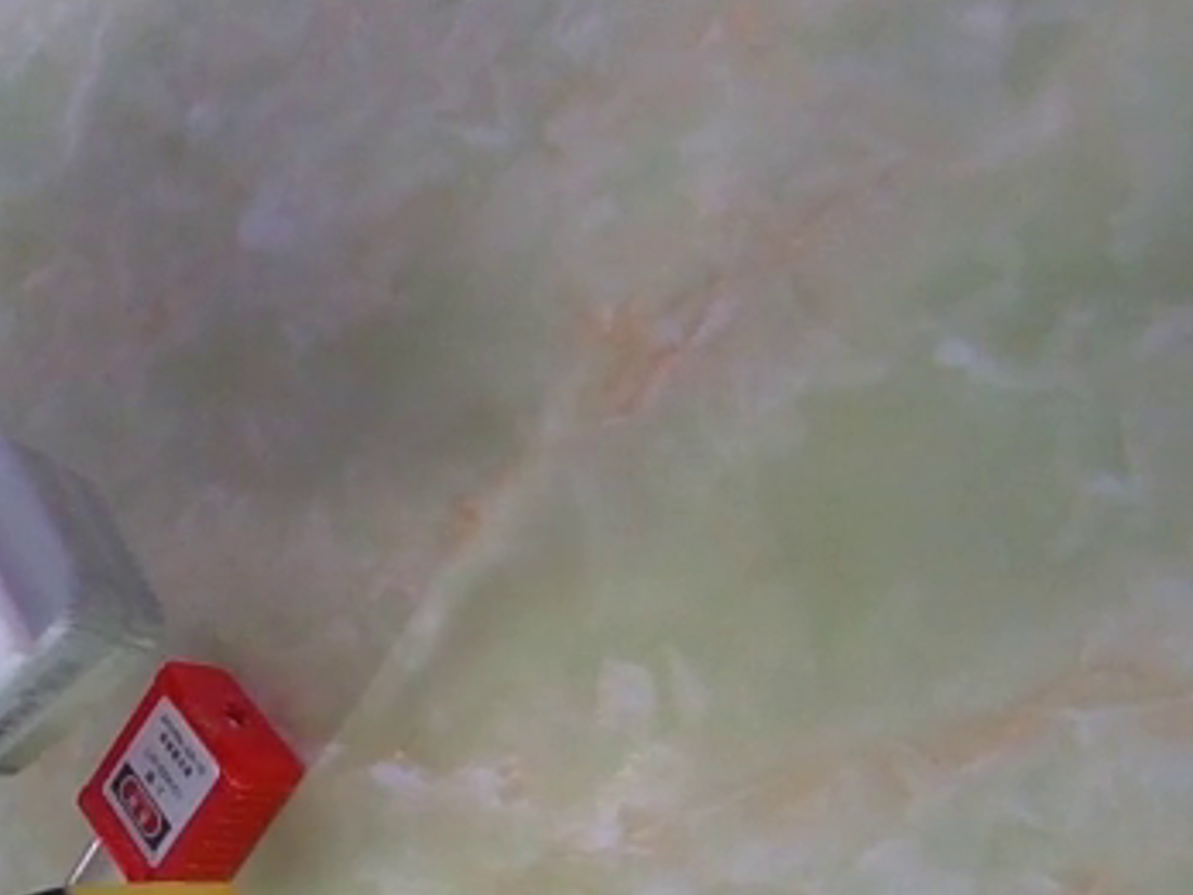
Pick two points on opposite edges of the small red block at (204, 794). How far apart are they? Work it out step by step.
True span ≈ 4.0 cm
Edge pixels: (121, 739), (261, 832)
Span in pixels = sqrt((261 - 121)^2 + (832 - 739)^2) = 168 px
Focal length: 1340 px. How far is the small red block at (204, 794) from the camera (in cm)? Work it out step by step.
Distance = focal length * true span / span in pixels = 1340 * 4.0 / 168 = 31.9 cm
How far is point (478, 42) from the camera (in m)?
0.312
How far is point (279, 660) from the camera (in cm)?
32.0
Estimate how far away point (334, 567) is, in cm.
31.4
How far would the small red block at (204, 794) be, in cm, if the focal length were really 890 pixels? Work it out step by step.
Distance = focal length * true span / span in pixels = 890 * 4.0 / 168 = 21.2 cm
